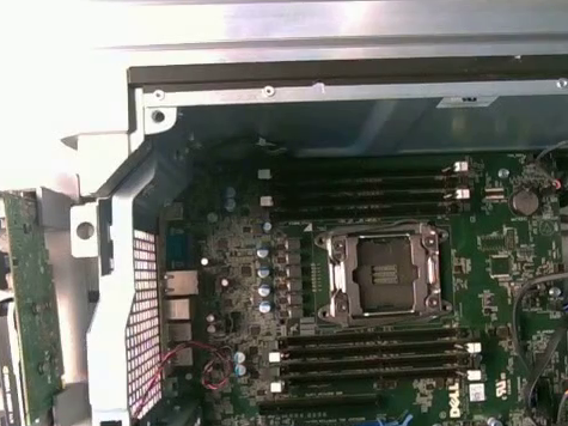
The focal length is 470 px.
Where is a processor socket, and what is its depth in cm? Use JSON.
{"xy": [380, 273], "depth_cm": 36.0}
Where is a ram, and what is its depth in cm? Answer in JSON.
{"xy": [378, 339], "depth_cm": 35.8}
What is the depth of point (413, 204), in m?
0.363
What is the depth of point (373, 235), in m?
0.360
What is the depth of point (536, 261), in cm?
36.6
